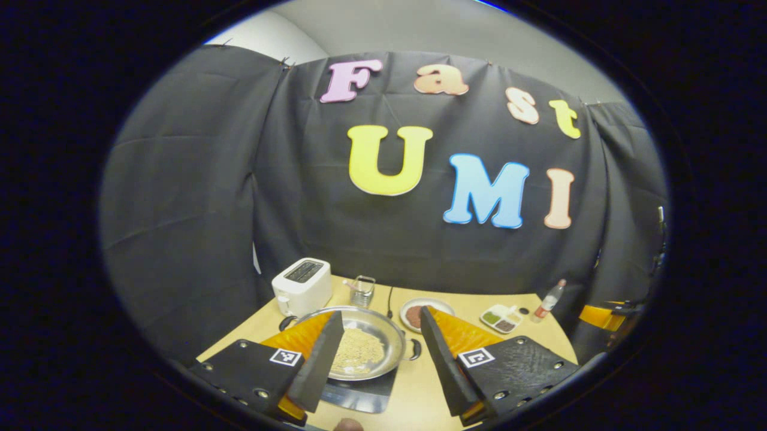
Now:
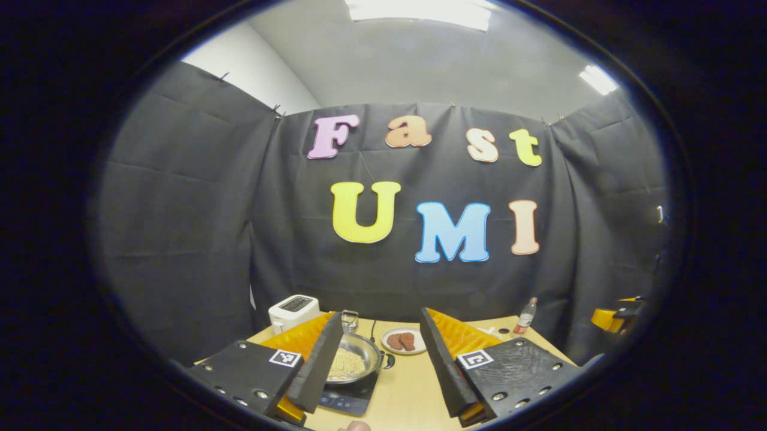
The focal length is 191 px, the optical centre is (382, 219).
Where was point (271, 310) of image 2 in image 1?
[275, 281]
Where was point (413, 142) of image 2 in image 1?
[447, 89]
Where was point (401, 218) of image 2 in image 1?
[431, 169]
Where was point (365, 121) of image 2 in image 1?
[389, 67]
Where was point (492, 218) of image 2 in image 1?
[529, 182]
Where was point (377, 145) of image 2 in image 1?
[404, 90]
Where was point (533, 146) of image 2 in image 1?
[572, 119]
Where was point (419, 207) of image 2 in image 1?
[453, 158]
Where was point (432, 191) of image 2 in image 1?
[468, 144]
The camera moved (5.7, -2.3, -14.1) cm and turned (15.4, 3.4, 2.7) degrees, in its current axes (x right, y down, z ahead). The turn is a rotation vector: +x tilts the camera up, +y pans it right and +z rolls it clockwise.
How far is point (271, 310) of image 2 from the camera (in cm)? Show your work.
Same point in image 1: (275, 281)
Lens distortion: too large to triangulate
Depth by eye ≈ 55.8 cm
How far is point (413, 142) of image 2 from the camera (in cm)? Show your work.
Same point in image 1: (447, 89)
Lens distortion: too large to triangulate
Depth by eye ≈ 95.6 cm
